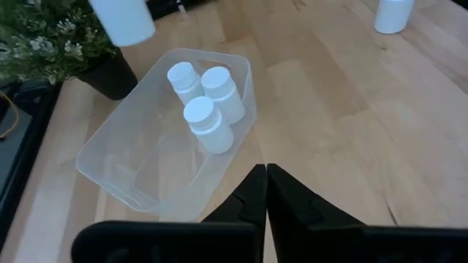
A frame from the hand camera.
[request] The white cap located at [183, 75] width? I need it in m. Just the number.
[reply] 0.034
[request] So how far away from us is the bottle located at [218, 84] in this picture? I need it in m. Just the number.
[reply] 0.274
[request] How far is the white cap located at [183, 75] from where the picture was taken? I need it in m. Just the number.
[reply] 0.303
